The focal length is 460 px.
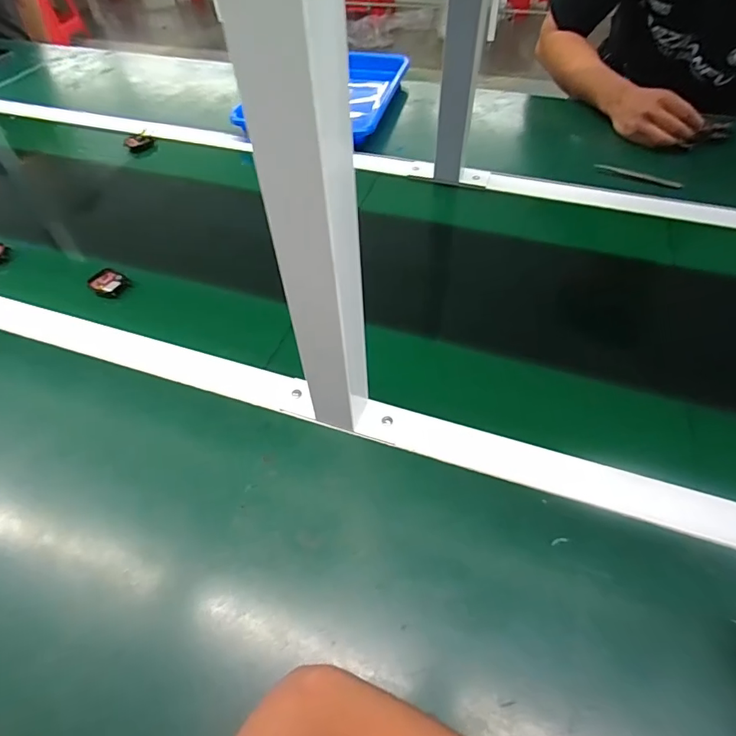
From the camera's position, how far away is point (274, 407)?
1.471 ft

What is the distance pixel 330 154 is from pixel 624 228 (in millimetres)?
617

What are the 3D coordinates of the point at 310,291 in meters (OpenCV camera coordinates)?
(-0.038, -0.051, 0.307)

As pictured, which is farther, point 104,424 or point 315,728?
point 104,424

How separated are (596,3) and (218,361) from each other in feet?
2.857

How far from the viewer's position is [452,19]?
52.7cm

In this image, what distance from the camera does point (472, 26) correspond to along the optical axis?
527 millimetres

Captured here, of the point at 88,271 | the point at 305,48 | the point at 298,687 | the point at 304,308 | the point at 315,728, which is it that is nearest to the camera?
the point at 305,48

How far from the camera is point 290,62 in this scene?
19.5cm

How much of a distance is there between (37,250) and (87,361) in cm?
23.0

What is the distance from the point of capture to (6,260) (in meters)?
0.601

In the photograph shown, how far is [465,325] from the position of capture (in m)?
0.869

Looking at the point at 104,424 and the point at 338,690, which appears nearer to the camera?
the point at 338,690

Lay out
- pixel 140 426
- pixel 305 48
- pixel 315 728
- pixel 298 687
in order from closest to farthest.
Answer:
pixel 305 48 < pixel 315 728 < pixel 298 687 < pixel 140 426

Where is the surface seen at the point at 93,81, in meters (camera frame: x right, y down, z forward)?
(-0.561, -0.587, 0.945)

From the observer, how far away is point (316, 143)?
8.61 inches

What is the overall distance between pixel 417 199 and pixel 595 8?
47.8cm

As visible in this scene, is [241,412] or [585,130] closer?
[241,412]

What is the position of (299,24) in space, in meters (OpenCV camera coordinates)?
(-0.027, -0.136, 0.182)

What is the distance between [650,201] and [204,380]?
0.617 metres

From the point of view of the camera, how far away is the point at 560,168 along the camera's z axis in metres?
0.827

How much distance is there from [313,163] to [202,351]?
32.4cm

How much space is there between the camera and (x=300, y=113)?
0.688 feet
